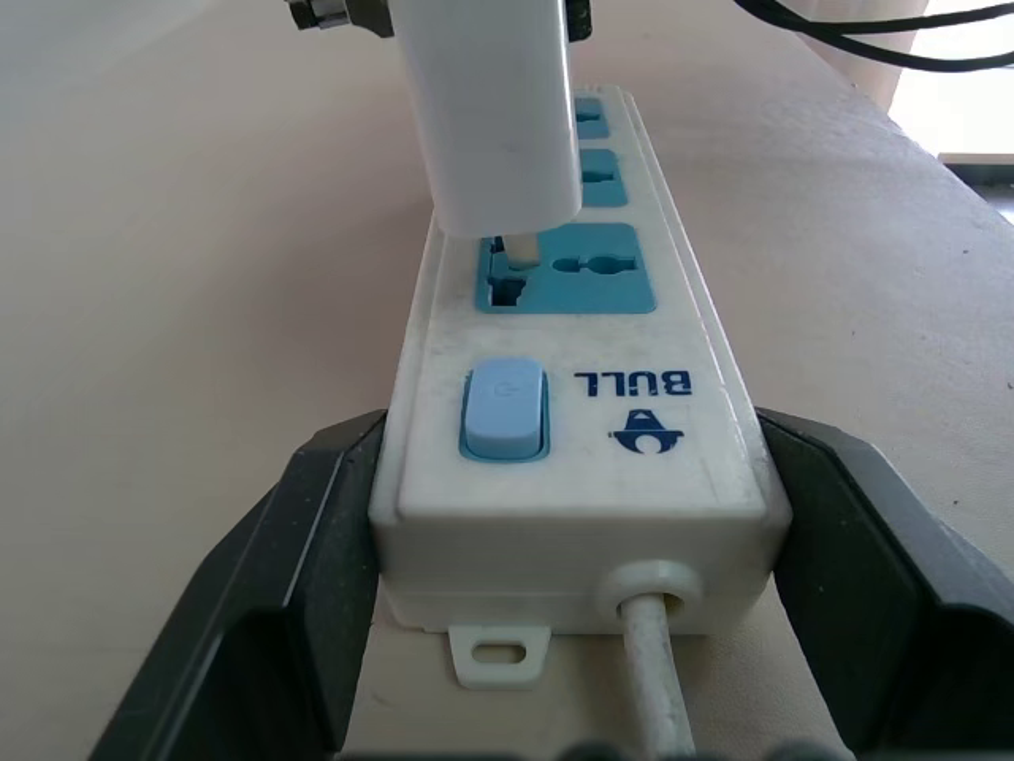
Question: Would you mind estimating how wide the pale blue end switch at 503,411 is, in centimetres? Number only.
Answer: 1.2

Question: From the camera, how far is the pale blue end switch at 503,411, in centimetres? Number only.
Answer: 8.9

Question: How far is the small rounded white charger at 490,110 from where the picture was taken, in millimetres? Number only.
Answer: 84

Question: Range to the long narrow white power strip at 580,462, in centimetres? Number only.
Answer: 8.6

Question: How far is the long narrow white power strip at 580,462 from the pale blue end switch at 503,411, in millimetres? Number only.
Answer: 13

